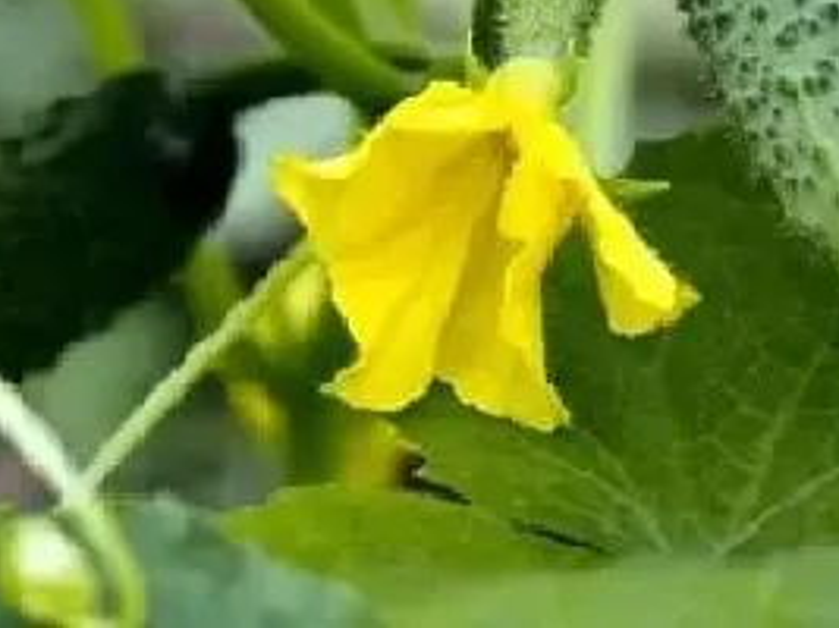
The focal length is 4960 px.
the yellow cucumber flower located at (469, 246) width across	4.9 cm
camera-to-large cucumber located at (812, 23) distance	61.0 cm
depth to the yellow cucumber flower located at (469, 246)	61.2 cm
